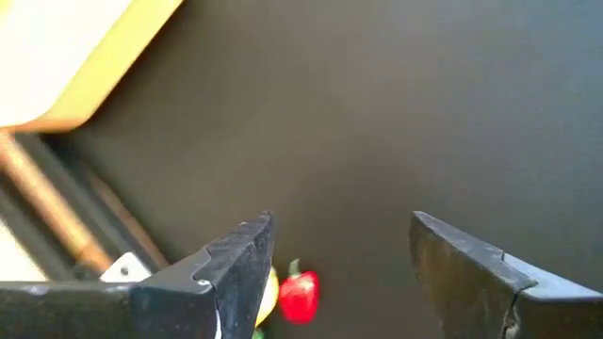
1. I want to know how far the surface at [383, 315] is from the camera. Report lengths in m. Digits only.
0.238
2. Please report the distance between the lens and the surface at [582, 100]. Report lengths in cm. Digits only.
21.5
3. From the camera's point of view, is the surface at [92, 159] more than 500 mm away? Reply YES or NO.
NO
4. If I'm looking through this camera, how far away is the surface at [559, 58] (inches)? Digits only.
8.5
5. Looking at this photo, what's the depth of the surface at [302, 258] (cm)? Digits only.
24.4
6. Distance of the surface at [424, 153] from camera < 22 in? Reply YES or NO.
YES
